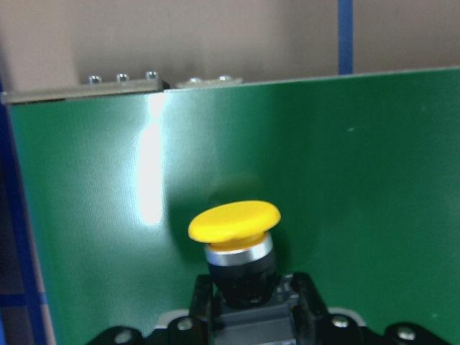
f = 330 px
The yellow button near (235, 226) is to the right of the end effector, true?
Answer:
No.
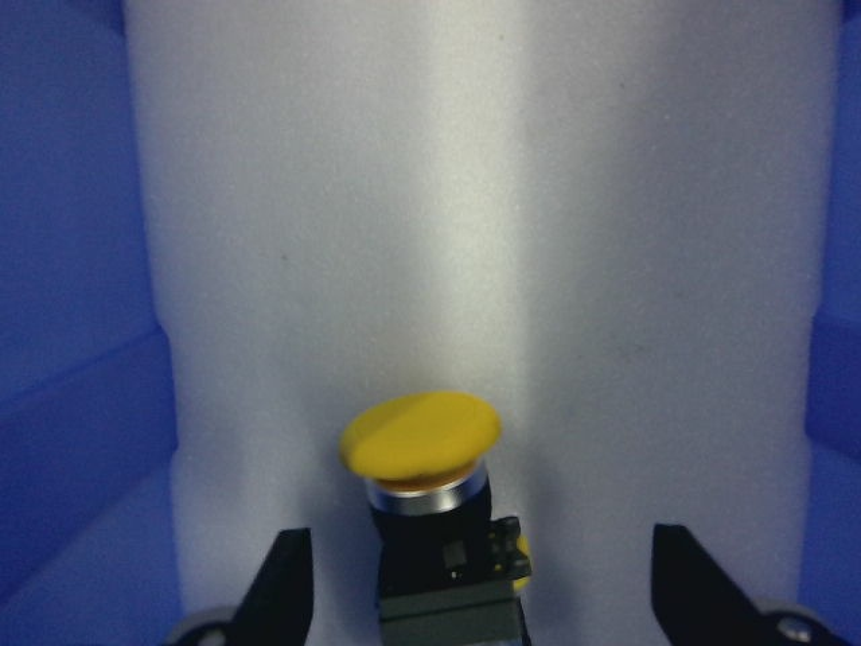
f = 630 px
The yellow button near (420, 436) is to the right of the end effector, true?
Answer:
No.
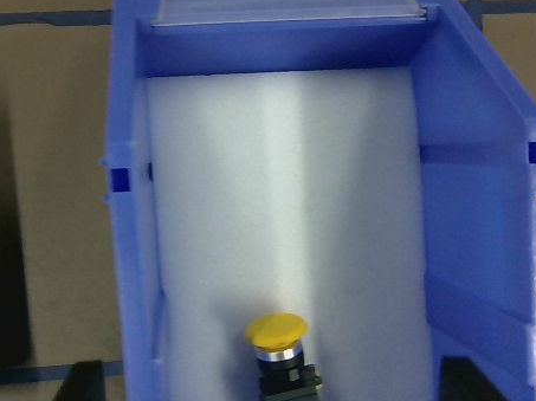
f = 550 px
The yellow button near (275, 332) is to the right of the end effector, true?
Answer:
Yes.
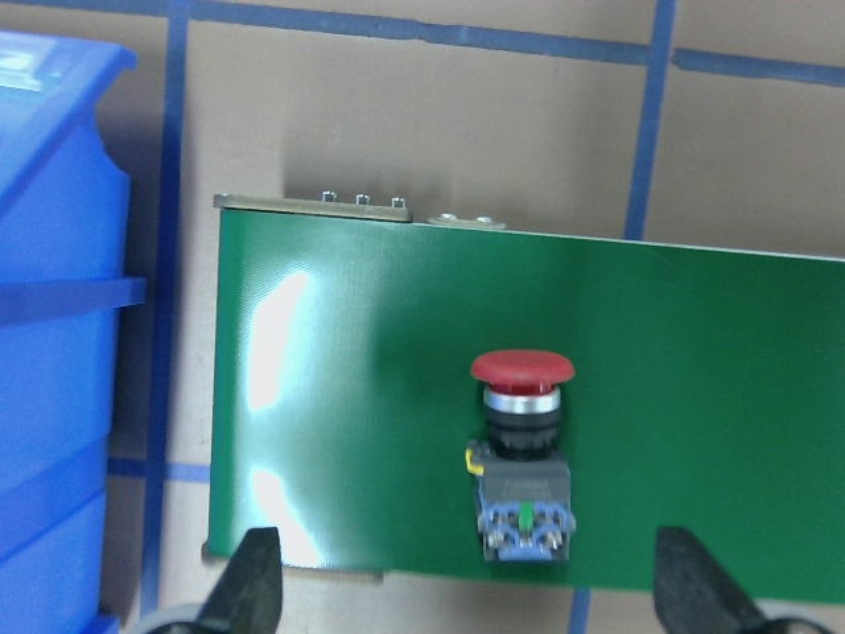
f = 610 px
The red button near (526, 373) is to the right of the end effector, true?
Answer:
Yes.
